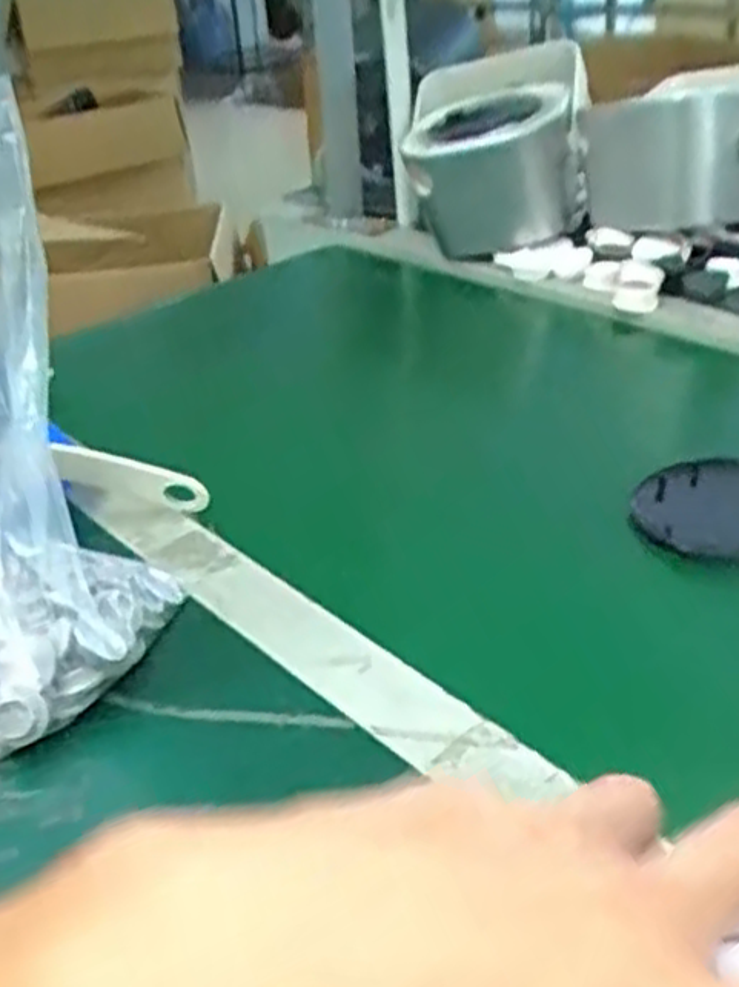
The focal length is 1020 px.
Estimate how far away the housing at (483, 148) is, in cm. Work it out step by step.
Endpoints: (496, 54), (496, 253)
True span ≈ 18.6 cm
Span in the image = 253 - 54 = 199 px
Depth = focal length * true span / span in the image = 1020 * 18.6 / 199 = 95.3 cm
